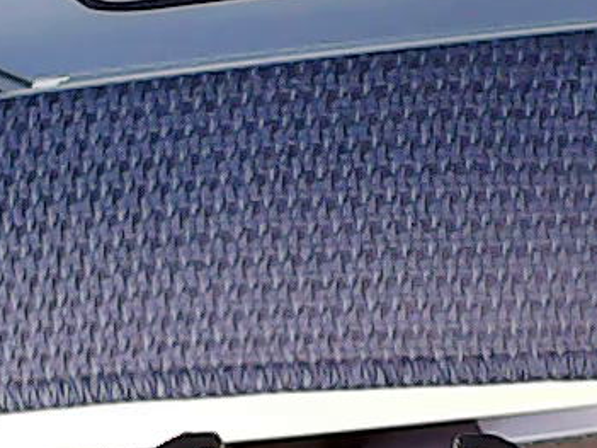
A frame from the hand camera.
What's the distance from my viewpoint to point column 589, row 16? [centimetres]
28.4
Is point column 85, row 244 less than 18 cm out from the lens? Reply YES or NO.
NO
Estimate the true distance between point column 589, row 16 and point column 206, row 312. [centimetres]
12.8
